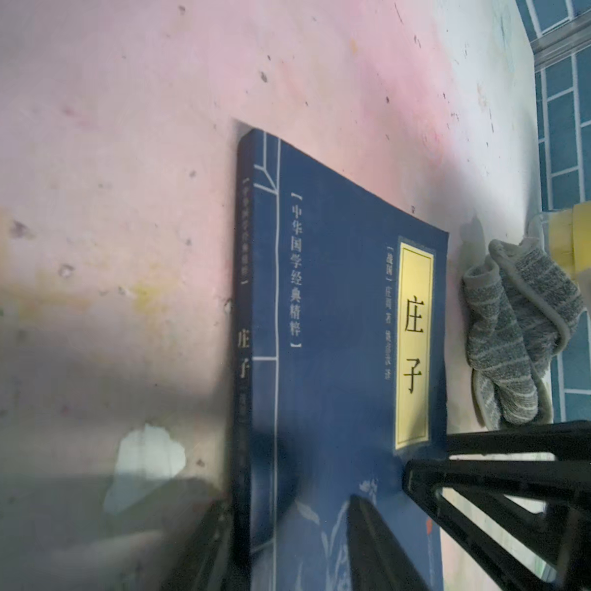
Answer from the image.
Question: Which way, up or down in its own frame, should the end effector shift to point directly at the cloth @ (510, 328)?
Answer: Down.

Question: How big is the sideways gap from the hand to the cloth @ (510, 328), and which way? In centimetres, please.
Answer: Right: 16.5 cm.

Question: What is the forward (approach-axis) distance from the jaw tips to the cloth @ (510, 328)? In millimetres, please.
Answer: About 155 mm.

